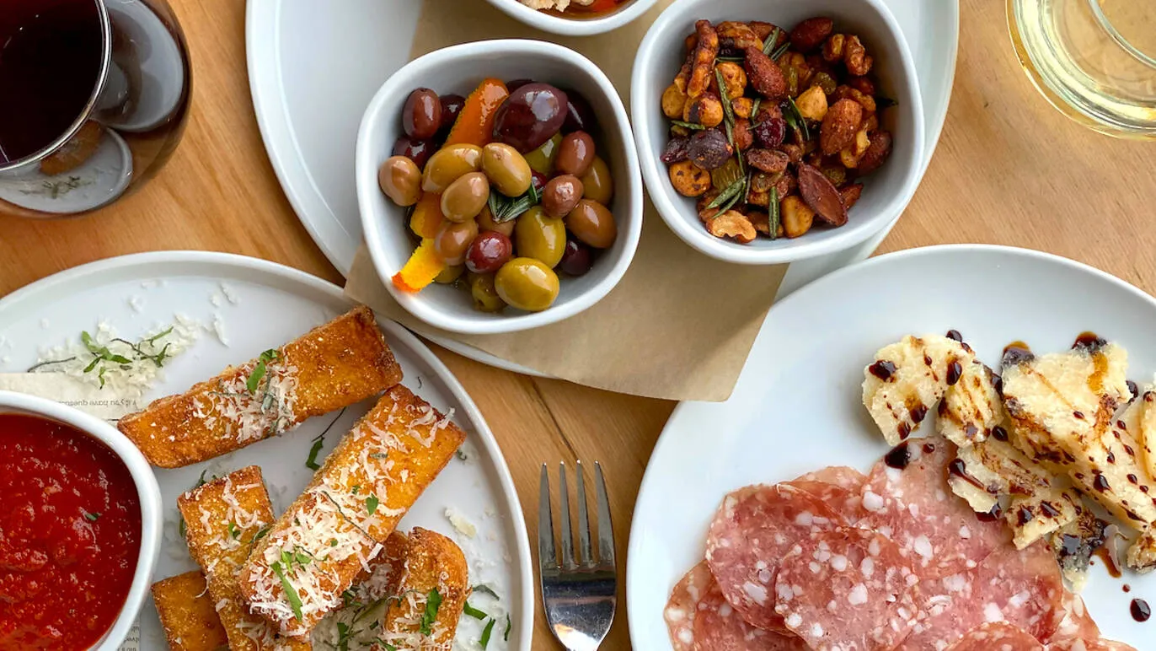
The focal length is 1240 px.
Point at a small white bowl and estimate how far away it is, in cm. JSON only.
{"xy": [463, 81], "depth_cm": 43.9}
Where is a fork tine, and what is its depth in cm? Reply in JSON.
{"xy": [546, 525], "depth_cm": 46.0}
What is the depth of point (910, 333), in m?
0.470
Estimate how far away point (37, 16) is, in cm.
40.9
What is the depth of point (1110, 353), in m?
0.464
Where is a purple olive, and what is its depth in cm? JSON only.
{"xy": [530, 115], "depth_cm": 41.9}
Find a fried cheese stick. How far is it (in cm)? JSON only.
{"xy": [267, 392], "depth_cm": 43.9}
